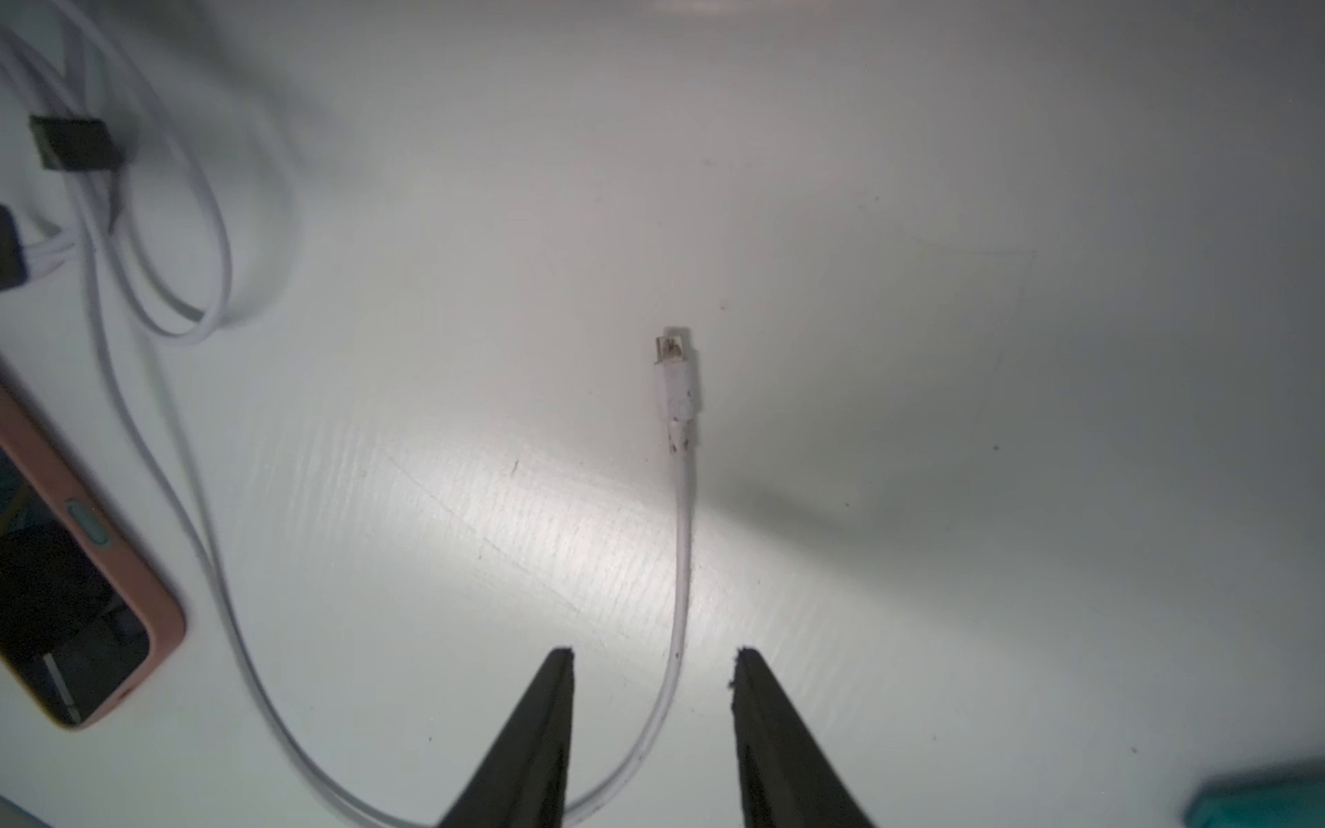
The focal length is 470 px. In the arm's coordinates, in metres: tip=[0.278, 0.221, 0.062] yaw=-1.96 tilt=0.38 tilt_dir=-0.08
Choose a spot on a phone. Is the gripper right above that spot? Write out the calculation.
Phone: at (112, 602)
Where the gripper would land: (675, 564)
Offset right in the image ≈ -0.210 m
Offset up in the image ≈ -0.025 m
Image right, in the arm's axes = (cos(yaw), sin(yaw)) = (cos(-1.96), sin(-1.96)) = (-0.379, -0.925)
Image up, in the arm's axes = (-sin(yaw), cos(yaw)) = (0.925, -0.379)
Move = offset right × image right + offset up × image up = -0.210 × (-0.379, -0.925) + (-0.025) × (0.925, -0.379) = (0.056, 0.204) m
New position = tip + move = (0.278, 0.221) + (0.056, 0.204) = (0.334, 0.425) m
Length of the move = √(0.056² + 0.204²) = 0.212 m
Lined up (within 0.02 m)? 0.212 ≥ 0.02, so no
